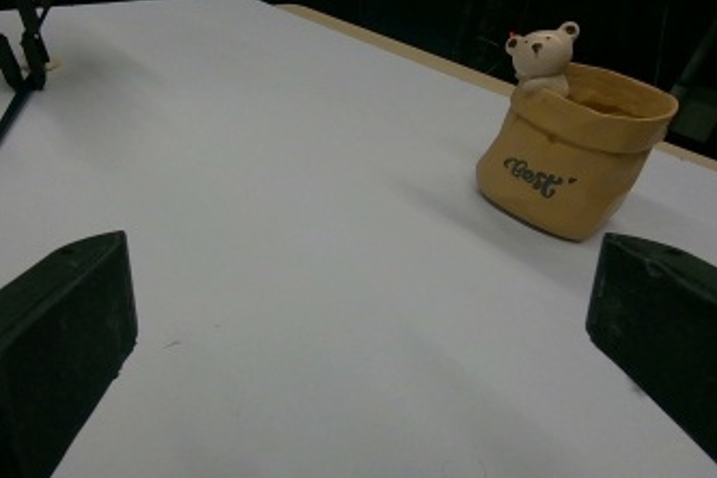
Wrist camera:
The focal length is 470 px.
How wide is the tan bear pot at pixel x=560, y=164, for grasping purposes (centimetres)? Around 7.2 centimetres.
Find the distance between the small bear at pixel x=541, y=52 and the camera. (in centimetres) Around 23.2 centimetres.
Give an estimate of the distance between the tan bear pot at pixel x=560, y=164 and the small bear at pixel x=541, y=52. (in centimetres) Around 5.7 centimetres.
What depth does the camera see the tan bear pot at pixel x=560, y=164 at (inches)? Around 9.5 inches.
